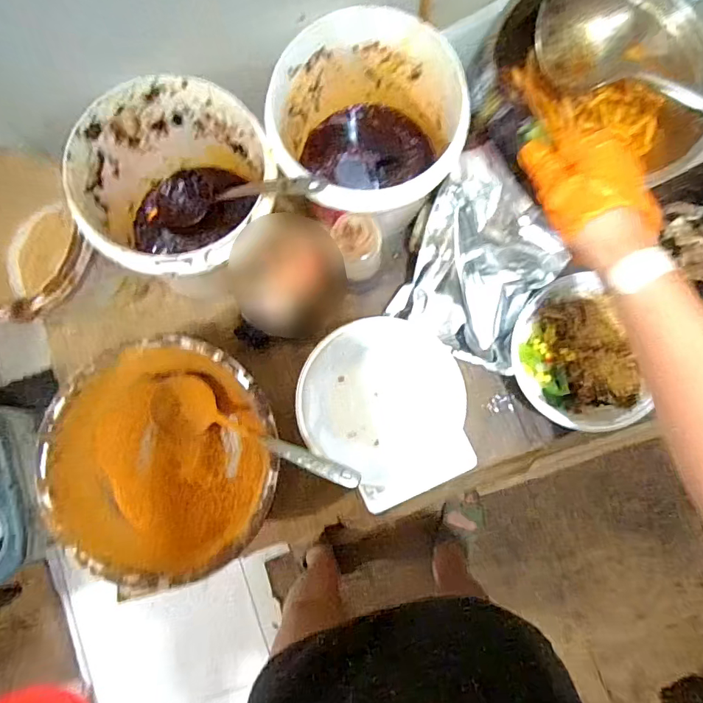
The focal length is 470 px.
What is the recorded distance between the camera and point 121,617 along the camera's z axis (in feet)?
4.95

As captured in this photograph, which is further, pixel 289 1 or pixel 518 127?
pixel 289 1

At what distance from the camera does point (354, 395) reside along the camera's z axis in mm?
525

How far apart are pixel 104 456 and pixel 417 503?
1003 mm

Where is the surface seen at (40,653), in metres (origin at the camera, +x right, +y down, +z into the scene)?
(-1.055, 1.025, 1.597)

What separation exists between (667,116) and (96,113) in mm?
630

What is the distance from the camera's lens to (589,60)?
546 mm

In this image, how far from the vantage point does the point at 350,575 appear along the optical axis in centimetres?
137.0

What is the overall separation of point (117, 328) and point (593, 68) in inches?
26.13

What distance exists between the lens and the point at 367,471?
523 mm

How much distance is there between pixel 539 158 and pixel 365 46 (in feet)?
0.76

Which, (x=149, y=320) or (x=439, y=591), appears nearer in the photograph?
(x=149, y=320)

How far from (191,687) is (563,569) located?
1.19 m

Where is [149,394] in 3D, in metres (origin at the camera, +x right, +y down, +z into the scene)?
(-0.243, 0.052, 0.566)

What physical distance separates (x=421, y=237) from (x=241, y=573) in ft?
4.23

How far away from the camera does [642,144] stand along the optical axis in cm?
54.6

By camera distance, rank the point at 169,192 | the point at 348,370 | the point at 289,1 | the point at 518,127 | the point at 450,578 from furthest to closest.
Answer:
the point at 450,578
the point at 289,1
the point at 169,192
the point at 348,370
the point at 518,127

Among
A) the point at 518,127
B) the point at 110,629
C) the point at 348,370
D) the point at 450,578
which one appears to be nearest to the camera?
the point at 518,127

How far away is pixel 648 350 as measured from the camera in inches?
12.87

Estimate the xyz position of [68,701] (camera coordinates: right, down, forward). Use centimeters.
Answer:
(-30.6, 37.9, 50.9)

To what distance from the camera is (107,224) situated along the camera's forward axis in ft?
1.66

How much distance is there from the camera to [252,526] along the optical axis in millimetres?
474
